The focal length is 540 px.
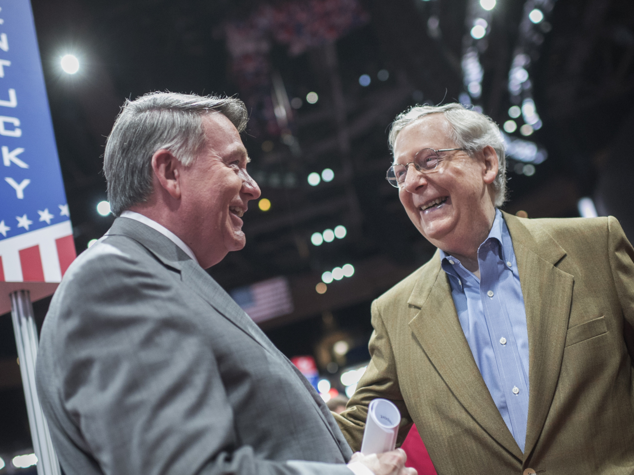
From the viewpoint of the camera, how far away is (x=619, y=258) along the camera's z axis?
1.60 metres

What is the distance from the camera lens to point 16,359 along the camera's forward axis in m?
10.1

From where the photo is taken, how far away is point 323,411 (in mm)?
1254

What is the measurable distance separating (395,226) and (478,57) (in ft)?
14.0

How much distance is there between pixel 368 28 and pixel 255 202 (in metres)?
4.09

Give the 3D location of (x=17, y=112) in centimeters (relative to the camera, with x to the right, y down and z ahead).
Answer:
(-116, -49, 208)

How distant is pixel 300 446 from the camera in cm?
110

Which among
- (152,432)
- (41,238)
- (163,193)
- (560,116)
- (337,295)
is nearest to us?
(152,432)

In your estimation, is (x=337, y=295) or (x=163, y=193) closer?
(x=163, y=193)

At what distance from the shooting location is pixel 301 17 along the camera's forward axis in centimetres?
573

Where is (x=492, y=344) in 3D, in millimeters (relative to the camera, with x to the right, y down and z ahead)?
(539, 329, 1655)

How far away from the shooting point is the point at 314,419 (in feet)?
3.75

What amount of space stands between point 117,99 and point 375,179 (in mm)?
5408

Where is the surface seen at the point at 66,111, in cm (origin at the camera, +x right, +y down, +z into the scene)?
(-257, -129, 548)

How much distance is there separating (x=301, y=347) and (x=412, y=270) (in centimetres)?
420

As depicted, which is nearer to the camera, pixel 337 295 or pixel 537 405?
pixel 537 405

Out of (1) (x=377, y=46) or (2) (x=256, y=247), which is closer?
(1) (x=377, y=46)

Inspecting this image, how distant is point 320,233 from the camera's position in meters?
10.8

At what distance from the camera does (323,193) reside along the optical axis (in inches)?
395

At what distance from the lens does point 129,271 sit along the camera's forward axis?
3.35 feet

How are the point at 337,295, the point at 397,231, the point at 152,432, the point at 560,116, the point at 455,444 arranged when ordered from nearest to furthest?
the point at 152,432
the point at 455,444
the point at 560,116
the point at 397,231
the point at 337,295

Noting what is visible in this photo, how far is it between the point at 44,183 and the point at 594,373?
6.54ft

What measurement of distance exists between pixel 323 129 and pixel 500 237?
6819 mm
